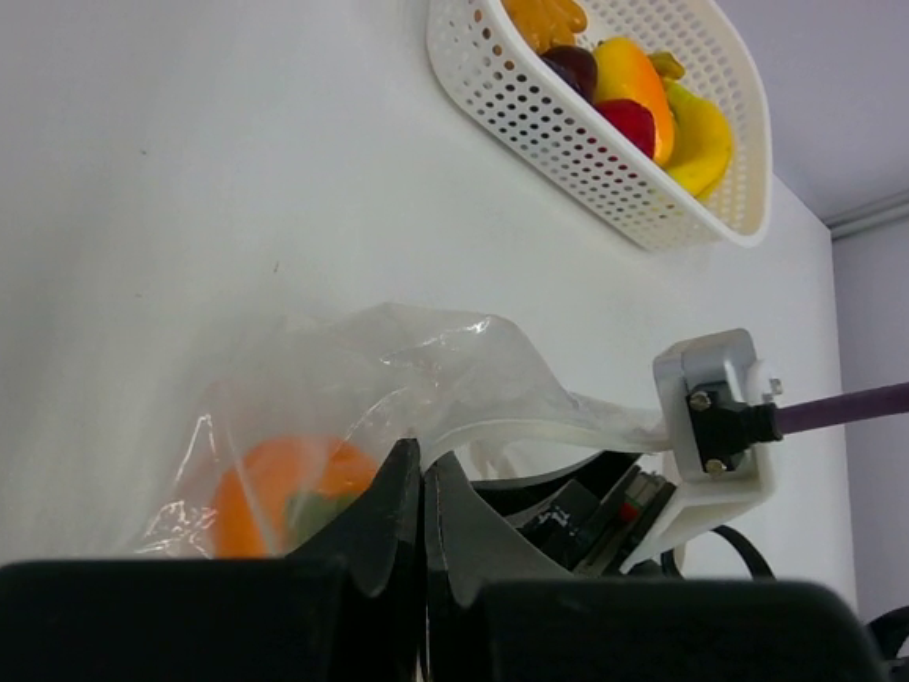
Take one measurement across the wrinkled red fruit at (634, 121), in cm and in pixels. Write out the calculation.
Real size ≈ 4.5 cm
Edge pixels: (611, 100), (655, 139)
Size in pixels = √((655 − 611)² + (139 − 100)²) = 59 px
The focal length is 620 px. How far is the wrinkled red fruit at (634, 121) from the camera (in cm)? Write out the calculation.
Depth = focal length × real size ÷ size in pixels = 620 × 4.5 ÷ 59 = 47.3 cm
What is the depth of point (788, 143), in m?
0.763
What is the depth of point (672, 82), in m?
0.548
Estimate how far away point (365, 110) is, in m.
0.393
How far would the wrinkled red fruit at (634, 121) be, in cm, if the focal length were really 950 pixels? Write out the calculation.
Depth = focal length × real size ÷ size in pixels = 950 × 4.5 ÷ 59 = 72.5 cm
